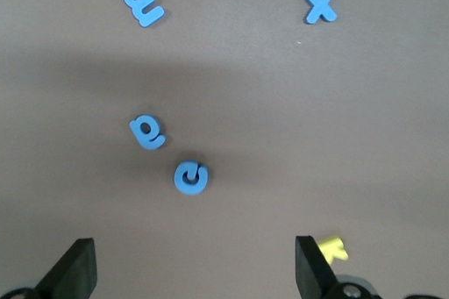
Does a 12 mm opening suffice to grasp the small blue letter at (151,139) across its width? True or false? -> false
Give me the depth of the small blue letter at (151,139). Use millimetres. -> 316 mm
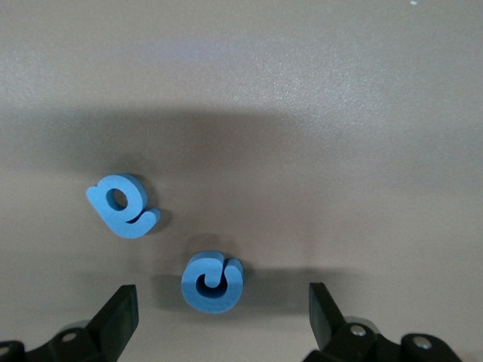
Does a 10 mm opening suffice to grasp the smaller blue letter at (130,222) across its width? True or false? -> false
Give me the depth of the smaller blue letter at (130,222). Use millimetres. -> 144 mm
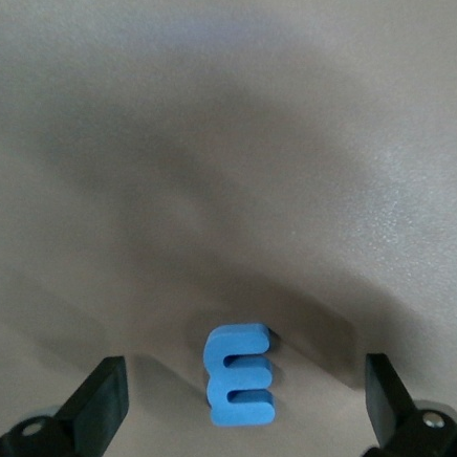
Give me the depth of the smaller blue letter at (240,371). Use millimetres. -> 145 mm
